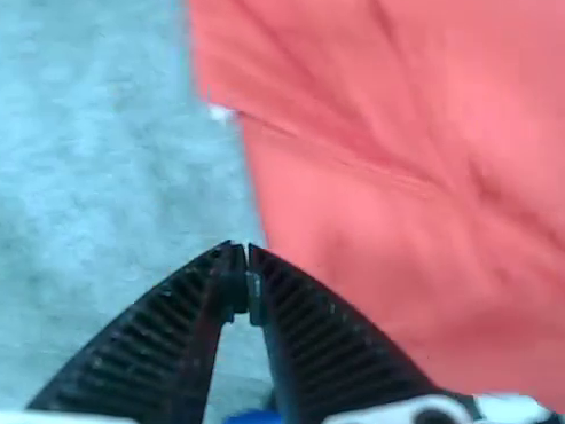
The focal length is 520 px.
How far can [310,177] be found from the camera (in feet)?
0.56

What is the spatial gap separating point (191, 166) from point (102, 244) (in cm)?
5.9

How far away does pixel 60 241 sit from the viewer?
0.22 metres

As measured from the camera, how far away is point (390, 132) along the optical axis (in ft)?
0.51

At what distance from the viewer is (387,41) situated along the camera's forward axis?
0.14 m

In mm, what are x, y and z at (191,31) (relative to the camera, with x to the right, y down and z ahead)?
(-28, -55, 156)

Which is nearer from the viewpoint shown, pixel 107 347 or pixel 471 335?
pixel 107 347

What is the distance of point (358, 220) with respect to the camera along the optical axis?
172 mm

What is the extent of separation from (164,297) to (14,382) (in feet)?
0.75

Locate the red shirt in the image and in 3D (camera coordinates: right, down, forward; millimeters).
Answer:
[430, 148], at (44, -19, 157)

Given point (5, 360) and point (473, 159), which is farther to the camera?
point (5, 360)

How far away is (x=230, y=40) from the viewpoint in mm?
154

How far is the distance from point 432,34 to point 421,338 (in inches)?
3.86

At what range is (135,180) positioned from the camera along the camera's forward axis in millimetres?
193

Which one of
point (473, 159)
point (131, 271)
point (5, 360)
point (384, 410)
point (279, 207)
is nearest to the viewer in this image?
point (384, 410)

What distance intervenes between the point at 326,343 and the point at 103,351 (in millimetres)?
40

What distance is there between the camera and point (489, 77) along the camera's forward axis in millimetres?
144

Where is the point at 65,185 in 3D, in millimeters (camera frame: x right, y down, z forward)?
(-84, -10, 201)
